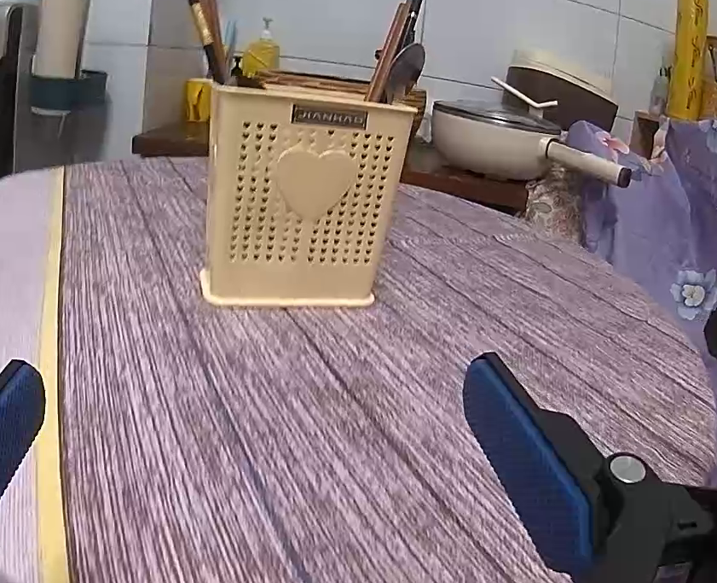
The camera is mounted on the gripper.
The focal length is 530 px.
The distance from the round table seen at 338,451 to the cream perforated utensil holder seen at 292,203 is 17.3 cm.
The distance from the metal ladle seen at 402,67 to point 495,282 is 22.3 cm.
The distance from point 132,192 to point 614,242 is 82.1 cm.
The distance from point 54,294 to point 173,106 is 94.3 cm.
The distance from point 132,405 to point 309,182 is 18.5 cm.
